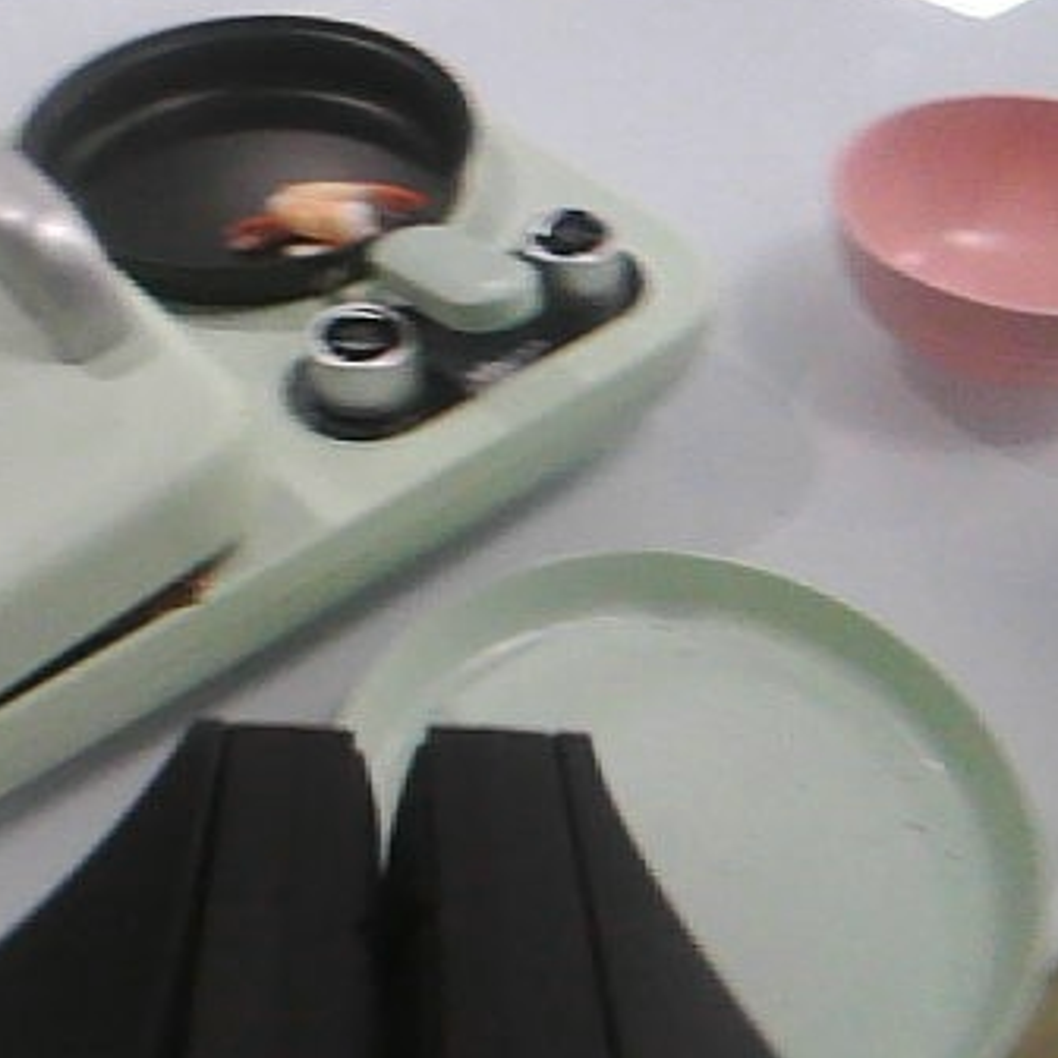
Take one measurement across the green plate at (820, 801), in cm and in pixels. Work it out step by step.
Real span ≈ 18.4 cm
Edge pixels: (469, 595), (1031, 1004)
Span in pixels = √((1031 − 469)² + (1004 − 595)²) = 695 px
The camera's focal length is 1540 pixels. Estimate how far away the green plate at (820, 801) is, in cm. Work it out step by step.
Depth = focal length × real span / span in pixels = 1540 × 18.4 / 695 = 40.8 cm
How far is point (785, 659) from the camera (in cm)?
46.1
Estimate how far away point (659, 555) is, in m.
0.471
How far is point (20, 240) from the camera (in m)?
0.403
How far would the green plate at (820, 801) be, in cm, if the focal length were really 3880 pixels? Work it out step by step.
Depth = focal length × real span / span in pixels = 3880 × 18.4 / 695 = 102.7 cm
